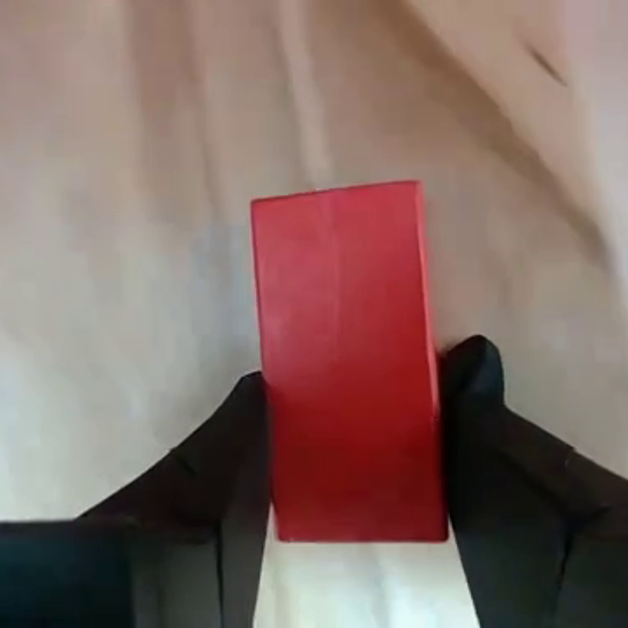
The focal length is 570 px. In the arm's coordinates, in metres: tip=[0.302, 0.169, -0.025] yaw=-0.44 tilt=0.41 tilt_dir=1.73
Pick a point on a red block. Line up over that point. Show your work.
Red block: pixel (348, 349)
Spot straight below the gripper: (367, 410)
Gap right in the image ≈ 0.000 m
Gap up in the image ≈ 0.013 m
Image right, in the arm's axes = (cos(yaw), sin(yaw)) = (cos(-0.44), sin(-0.44)) = (0.905, -0.426)
Image up, in the arm's axes = (-sin(yaw), cos(yaw)) = (0.426, 0.905)
Move = gap right × image right + gap up × image up = 0.000 × (0.905, -0.426) + 0.013 × (0.426, 0.905) = (0.006, 0.012) m
Target = tip + move = (0.302, 0.169) + (0.006, 0.012) = (0.308, 0.181) m
Length of the move = √(0.006² + 0.012²) = 0.013 m
Lined up before the move (within 0.02 m)? 0.013 < 0.02, so yes
